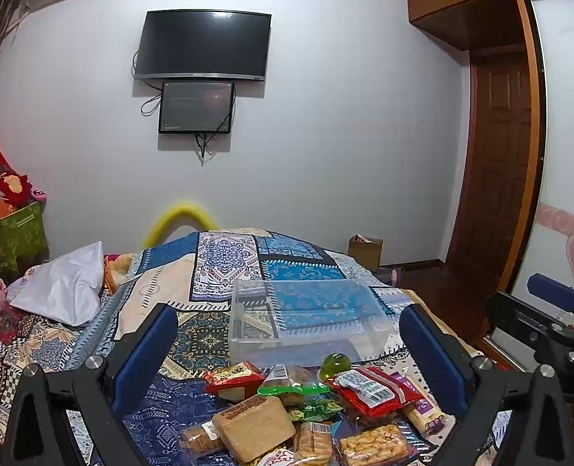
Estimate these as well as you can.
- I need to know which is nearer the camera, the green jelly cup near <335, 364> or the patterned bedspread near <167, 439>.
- the patterned bedspread
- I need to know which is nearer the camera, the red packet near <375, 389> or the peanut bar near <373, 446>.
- the peanut bar
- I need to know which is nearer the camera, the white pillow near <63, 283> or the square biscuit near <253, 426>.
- the square biscuit
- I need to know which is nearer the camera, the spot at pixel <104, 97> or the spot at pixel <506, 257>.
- the spot at pixel <104, 97>
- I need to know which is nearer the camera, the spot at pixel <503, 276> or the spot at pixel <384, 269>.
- the spot at pixel <503, 276>
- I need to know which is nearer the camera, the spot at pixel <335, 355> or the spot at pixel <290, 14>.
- the spot at pixel <335, 355>
